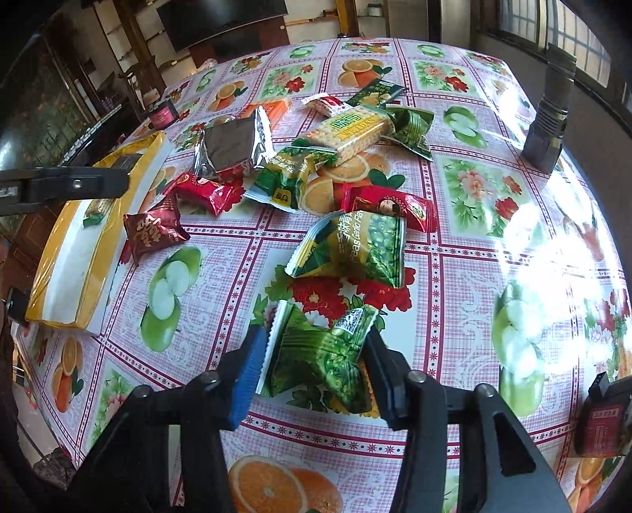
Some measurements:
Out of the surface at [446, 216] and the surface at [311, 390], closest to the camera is the surface at [311, 390].
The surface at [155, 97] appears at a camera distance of 30.0 centimetres.
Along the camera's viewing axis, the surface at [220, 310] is 14.5 centimetres out.
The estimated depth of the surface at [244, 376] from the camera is 7.8 centimetres.
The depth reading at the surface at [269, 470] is 9.3 centimetres.
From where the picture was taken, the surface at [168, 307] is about 15.3 centimetres away.
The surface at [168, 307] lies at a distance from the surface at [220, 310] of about 4.6 centimetres.
